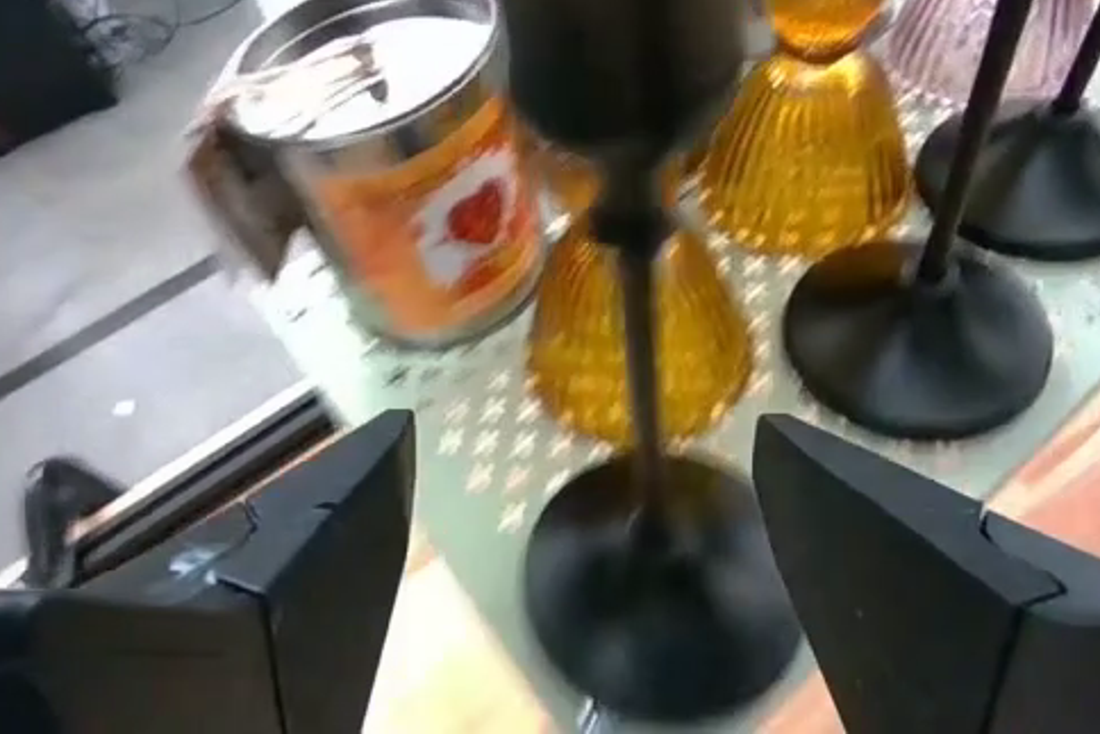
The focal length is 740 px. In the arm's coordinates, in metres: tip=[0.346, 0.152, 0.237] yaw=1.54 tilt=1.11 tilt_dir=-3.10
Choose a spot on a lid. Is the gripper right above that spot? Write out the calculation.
Lid: pixel (371, 51)
Going straight down, the gripper lands at: (616, 664)
Error right in the picture ≈ -0.052 m
Error up in the picture ≈ 0.137 m
Picture right, in the arm's axes = (cos(yaw), sin(yaw)) = (cos(1.54), sin(1.54)) = (0.031, 1.000)
Picture up, in the arm's axes = (-sin(yaw), cos(yaw)) = (-1.000, 0.031)
Move = error right × picture right + error up × picture up = -0.052 × (0.031, 1.000) + 0.137 × (-1.000, 0.031) = (-0.139, -0.048) m
Goal = tip + move = (0.346, 0.152) + (-0.139, -0.048) = (0.207, 0.104) m
Distance to move = √((-0.139)² + (-0.048)²) = 0.147 m
Lined up (within 0.02 m)? 0.147 ≥ 0.02, so no
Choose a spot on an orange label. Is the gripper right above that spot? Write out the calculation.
Orange label: pixel (432, 221)
Going straight down, the gripper lands at: (616, 664)
Error right in the picture ≈ -0.039 m
Error up in the picture ≈ 0.101 m
Picture right, in the arm's axes = (cos(yaw), sin(yaw)) = (cos(1.54), sin(1.54)) = (0.031, 1.000)
Picture up, in the arm's axes = (-sin(yaw), cos(yaw)) = (-1.000, 0.031)
Move = error right × picture right + error up × picture up = -0.039 × (0.031, 1.000) + 0.101 × (-1.000, 0.031) = (-0.102, -0.036) m
Goal = tip + move = (0.346, 0.152) + (-0.102, -0.036) = (0.244, 0.116) m
Distance to move = √((-0.102)² + (-0.036)²) = 0.108 m
Lined up (within 0.02 m)? 0.108 ≥ 0.02, so no
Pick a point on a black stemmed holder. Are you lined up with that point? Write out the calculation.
Black stemmed holder: pixel (1073, 169)
Going straight down, the gripper lands at: (616, 664)
Error right in the picture ≈ 0.153 m
Error up in the picture ≈ 0.130 m
Picture right, in the arm's axes = (cos(yaw), sin(yaw)) = (cos(1.54), sin(1.54)) = (0.031, 1.000)
Picture up, in the arm's axes = (-sin(yaw), cos(yaw)) = (-1.000, 0.031)
Move = error right × picture right + error up × picture up = 0.153 × (0.031, 1.000) + 0.130 × (-1.000, 0.031) = (-0.125, 0.157) m
Goal = tip + move = (0.346, 0.152) + (-0.125, 0.157) = (0.221, 0.309) m
Distance to move = √((-0.125)² + 0.157²) = 0.201 m
Lined up (within 0.02 m)? 0.201 ≥ 0.02, so no
